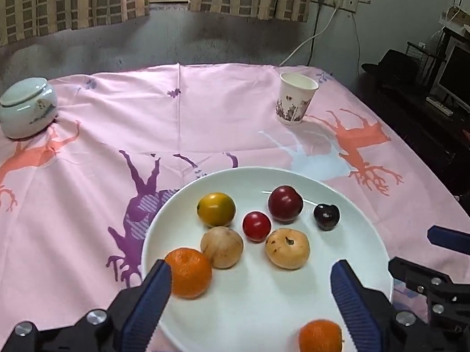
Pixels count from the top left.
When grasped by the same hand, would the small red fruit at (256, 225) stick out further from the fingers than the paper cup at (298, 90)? no
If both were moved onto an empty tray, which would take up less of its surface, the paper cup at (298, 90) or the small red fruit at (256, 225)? the small red fruit
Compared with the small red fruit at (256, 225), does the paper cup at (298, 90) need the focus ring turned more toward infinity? yes
